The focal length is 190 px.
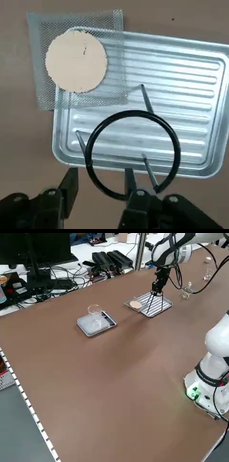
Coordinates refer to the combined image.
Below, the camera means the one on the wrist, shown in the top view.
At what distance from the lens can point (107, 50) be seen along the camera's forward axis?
0.26m

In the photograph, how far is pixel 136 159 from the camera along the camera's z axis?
0.941ft

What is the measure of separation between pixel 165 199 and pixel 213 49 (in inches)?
9.51

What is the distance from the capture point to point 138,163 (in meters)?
0.29

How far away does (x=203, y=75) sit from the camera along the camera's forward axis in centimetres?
27.2

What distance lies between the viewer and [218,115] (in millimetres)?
279

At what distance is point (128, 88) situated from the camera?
27.2 centimetres

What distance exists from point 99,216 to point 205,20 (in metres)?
0.34

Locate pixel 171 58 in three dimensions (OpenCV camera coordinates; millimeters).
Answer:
(81, -80, 267)

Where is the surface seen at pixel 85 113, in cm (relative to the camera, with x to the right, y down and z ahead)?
(-4.3, -0.2, 27.6)

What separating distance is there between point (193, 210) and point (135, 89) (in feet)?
0.66

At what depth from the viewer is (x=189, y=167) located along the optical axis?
0.29 m

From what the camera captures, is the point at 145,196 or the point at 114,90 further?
the point at 114,90

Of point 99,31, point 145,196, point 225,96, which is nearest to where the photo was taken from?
point 145,196

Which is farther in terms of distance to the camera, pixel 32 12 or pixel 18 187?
pixel 18 187

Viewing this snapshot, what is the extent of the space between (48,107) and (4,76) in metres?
0.08

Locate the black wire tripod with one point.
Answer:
(169, 132)

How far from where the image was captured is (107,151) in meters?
0.28
